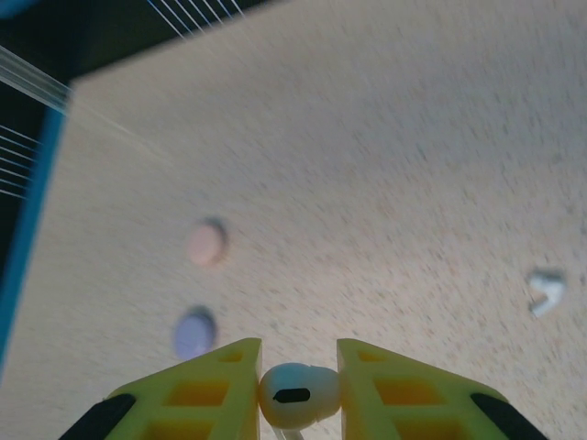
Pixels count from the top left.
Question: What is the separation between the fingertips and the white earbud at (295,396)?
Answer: 13 mm

